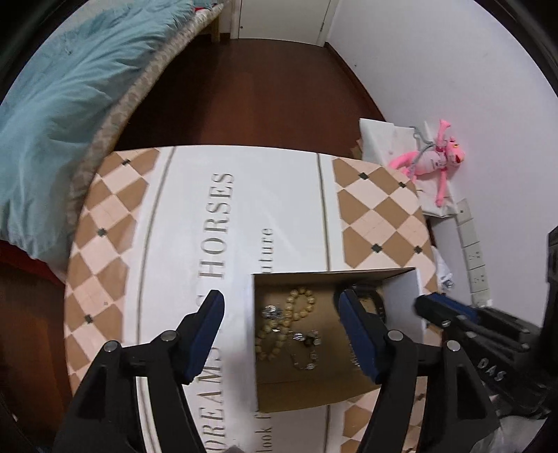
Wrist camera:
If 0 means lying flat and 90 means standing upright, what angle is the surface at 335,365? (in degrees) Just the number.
1
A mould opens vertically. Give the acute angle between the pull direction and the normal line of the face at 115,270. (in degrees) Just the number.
0
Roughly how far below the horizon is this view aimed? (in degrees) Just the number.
66
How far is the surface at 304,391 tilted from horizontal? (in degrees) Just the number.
90
